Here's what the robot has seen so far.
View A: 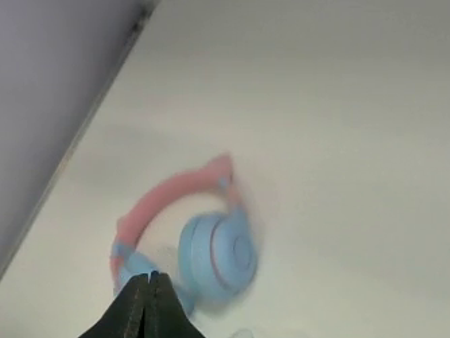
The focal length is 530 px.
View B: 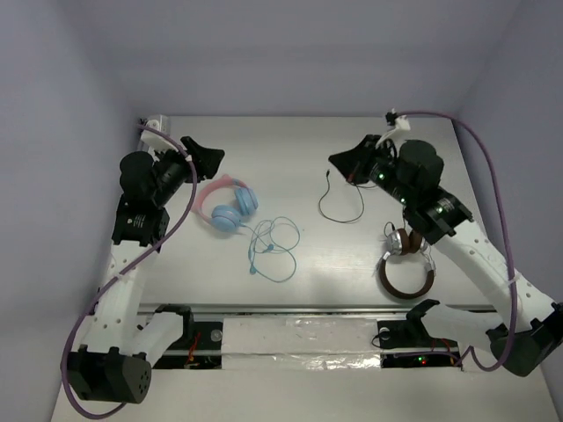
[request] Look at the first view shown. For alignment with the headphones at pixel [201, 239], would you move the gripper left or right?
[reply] Right
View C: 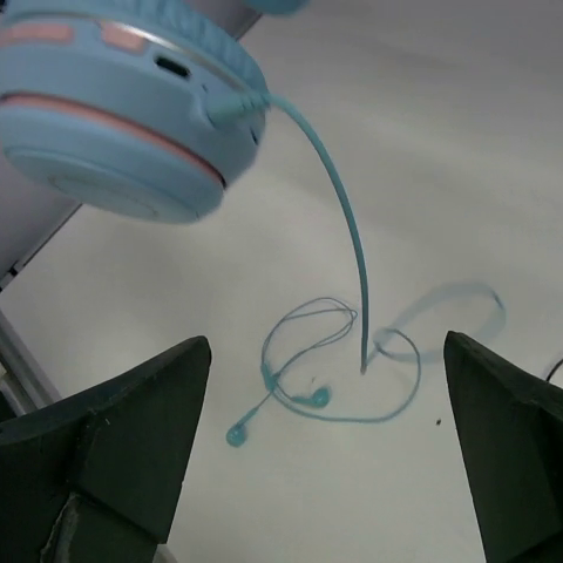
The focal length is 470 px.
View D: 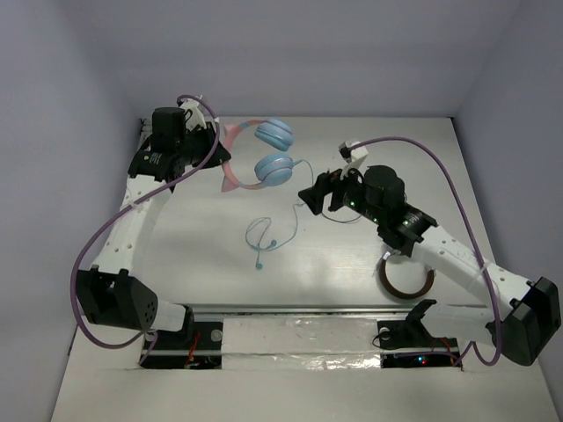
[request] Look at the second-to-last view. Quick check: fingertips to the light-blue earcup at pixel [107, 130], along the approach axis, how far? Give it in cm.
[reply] Roughly 5.4 centimetres
